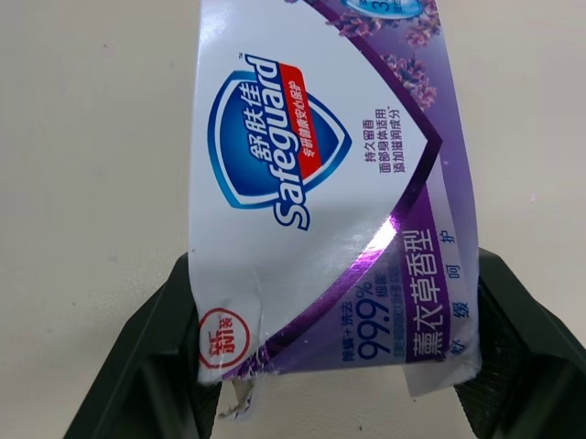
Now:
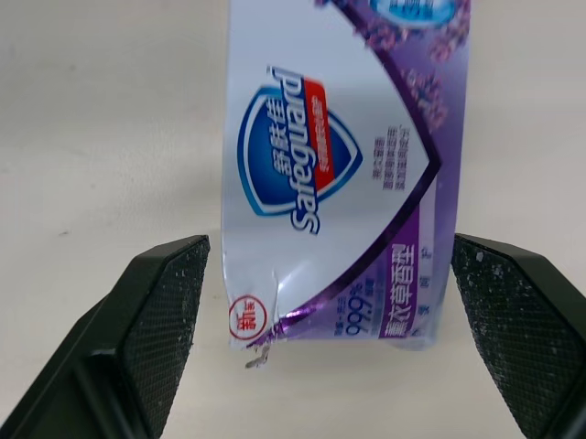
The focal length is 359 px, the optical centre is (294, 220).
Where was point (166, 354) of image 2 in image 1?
on the gripper
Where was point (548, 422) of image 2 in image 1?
on the gripper
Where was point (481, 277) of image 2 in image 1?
on the gripper
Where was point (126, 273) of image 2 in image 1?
on the gripper
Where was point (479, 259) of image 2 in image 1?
on the gripper
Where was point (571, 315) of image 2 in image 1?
on the gripper
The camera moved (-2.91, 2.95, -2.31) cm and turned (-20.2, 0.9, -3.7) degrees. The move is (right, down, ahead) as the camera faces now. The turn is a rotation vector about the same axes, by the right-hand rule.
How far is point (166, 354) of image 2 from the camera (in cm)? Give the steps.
Same point in image 1: it moves with the camera, so can't triangulate
Depth: about 7.2 cm
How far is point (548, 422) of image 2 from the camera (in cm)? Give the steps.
Same point in image 1: it moves with the camera, so can't triangulate
Depth: about 6.4 cm
